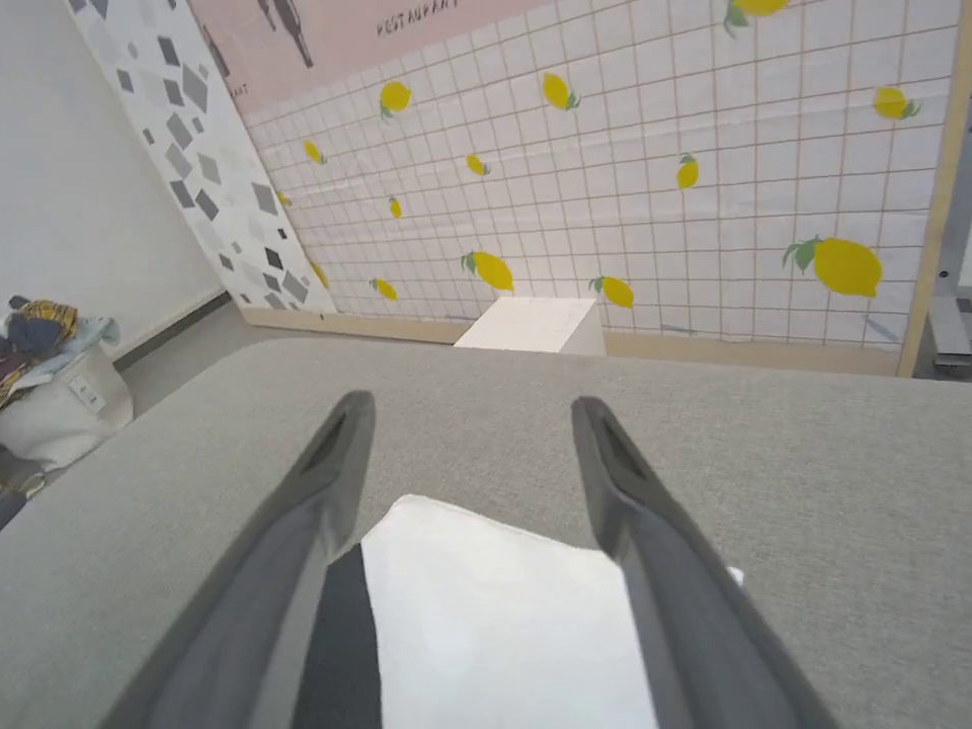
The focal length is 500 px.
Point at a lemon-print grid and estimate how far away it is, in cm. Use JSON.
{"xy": [754, 99], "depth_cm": 60.3}
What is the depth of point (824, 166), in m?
0.602
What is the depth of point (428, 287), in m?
1.129
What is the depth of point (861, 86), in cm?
53.9
